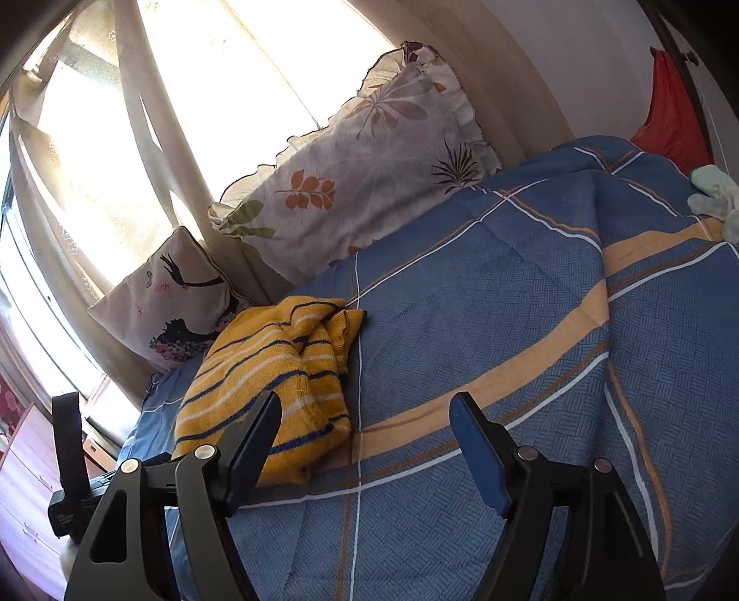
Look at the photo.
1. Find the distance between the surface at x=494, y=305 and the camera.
20.4 centimeters
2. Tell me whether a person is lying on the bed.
No, nobody is.
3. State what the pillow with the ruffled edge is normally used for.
Resting your head on.
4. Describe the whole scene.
A tilted view shows a bed or similar surface covered in blue fabric with tan, brown and white stripes, with a striped yellow cloth bunched up on it. Two patterned pillows rest along the back near curtains lit brightly from behind, and something red hangs at the upper right. Black gripper fingers reach in from the bottom of the view.
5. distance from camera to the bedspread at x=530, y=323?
17.0 centimeters
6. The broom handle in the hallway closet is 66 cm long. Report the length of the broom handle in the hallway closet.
The broom handle is 66 cm long.
